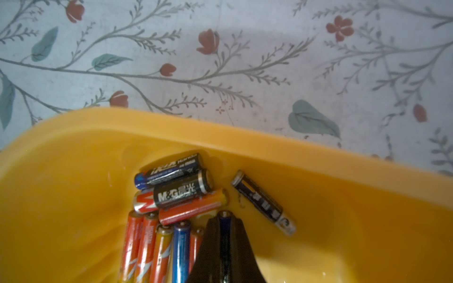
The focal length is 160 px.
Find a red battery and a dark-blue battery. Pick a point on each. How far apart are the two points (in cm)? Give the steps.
Red battery: pixel (128, 266), depth ~ 10.0 cm
Dark-blue battery: pixel (184, 166), depth ~ 9.6 cm
Difference across the image ~ 7.0 cm
Depth difference = 10.0 - 9.6 = 0.4 cm
Total distance = sqrt(difference across the image**2 + depth difference**2) = sqrt(7.0**2 + 0.4**2) = 7.0 cm
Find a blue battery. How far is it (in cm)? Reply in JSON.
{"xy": [181, 235], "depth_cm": 9.7}
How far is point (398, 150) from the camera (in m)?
0.093
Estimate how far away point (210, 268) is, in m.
0.061
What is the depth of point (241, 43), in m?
0.105
